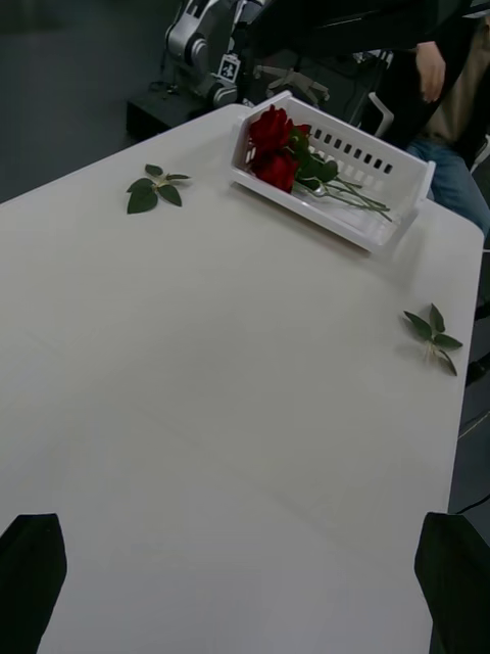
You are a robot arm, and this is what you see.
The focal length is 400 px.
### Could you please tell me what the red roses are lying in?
A white plastic basket

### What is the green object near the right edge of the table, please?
A sprig of leaves

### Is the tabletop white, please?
Yes, it is white.

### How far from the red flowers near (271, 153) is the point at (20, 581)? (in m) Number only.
0.777

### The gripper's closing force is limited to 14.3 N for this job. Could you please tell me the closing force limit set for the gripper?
The gripper's closing force is limited to 14.3 N.

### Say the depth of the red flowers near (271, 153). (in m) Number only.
0.752

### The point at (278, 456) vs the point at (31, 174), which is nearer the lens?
point at (278, 456)

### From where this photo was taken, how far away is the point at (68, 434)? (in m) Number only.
0.399

